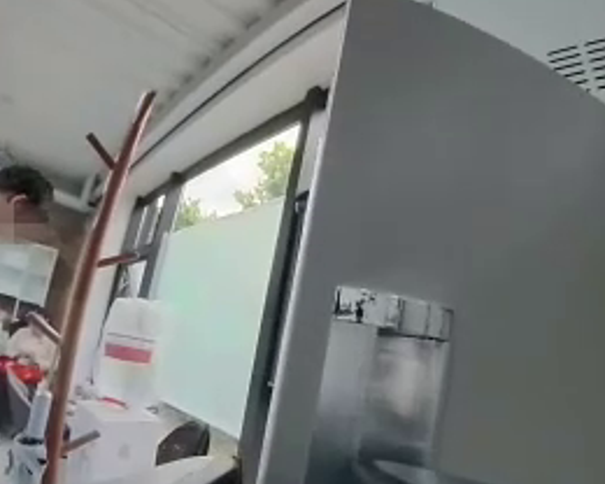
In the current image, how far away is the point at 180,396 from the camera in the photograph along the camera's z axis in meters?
2.139

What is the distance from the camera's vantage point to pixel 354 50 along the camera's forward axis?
132 mm

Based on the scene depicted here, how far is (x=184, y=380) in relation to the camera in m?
2.151

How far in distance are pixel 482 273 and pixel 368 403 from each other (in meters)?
0.061

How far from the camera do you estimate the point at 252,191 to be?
91.45 inches

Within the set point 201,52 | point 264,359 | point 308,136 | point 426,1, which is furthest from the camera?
point 201,52

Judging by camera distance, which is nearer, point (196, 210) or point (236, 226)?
point (236, 226)

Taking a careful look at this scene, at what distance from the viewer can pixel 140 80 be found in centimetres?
249.0

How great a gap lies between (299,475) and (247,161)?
252.5 centimetres

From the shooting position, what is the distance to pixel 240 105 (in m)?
2.273

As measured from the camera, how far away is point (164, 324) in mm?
1498

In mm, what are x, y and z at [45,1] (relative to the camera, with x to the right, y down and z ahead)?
(-1584, -1566, 1726)

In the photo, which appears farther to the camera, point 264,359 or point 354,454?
point 264,359

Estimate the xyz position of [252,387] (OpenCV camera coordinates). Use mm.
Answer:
(-227, 658, 1501)

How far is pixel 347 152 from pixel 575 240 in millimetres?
104

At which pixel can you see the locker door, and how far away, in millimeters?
(520, 294), 119 millimeters

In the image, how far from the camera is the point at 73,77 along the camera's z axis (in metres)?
2.436

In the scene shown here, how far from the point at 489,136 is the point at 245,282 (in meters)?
1.915
